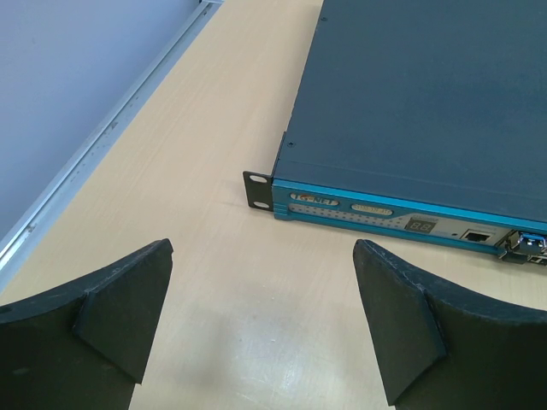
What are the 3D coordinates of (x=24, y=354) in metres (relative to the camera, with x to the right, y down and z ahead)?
(-0.049, 0.028, 0.064)

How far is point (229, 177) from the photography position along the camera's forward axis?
266mm

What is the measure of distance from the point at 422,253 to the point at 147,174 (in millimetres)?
217

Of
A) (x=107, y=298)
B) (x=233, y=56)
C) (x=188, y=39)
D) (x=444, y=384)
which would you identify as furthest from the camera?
(x=188, y=39)

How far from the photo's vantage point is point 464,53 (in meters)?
0.269

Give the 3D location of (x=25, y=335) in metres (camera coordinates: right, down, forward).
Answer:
(-0.049, 0.024, 0.064)

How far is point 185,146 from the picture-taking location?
0.940 ft

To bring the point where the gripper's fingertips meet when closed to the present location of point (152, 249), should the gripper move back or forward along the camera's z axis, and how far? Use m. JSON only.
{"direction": "back", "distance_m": 0.020}

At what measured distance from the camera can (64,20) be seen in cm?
28.8

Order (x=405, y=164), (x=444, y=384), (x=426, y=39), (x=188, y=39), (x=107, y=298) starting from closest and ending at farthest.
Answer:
(x=444, y=384) < (x=107, y=298) < (x=405, y=164) < (x=426, y=39) < (x=188, y=39)

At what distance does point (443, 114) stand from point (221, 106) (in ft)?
0.616

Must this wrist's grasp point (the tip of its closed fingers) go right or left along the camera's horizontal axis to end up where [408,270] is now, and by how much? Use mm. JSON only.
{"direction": "right", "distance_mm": 47}

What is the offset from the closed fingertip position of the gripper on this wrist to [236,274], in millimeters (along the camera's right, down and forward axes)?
(-20, 27, 72)

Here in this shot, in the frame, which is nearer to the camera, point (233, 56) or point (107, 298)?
point (107, 298)

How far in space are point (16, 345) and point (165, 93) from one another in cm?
30.4

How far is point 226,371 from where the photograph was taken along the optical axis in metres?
0.190

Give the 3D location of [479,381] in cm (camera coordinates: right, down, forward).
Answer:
(3.9, 3.3, 6.3)

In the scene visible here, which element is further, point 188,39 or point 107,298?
point 188,39

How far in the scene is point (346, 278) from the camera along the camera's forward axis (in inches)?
8.52

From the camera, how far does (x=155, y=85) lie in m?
0.358

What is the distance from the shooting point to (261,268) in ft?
0.732

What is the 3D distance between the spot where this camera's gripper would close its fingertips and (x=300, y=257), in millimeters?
82

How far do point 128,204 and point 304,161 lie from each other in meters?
0.141

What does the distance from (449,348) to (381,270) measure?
45 mm

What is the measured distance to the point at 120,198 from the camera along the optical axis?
0.260 meters

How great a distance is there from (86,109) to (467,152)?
33.9 centimetres

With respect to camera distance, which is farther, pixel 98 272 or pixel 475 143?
pixel 475 143
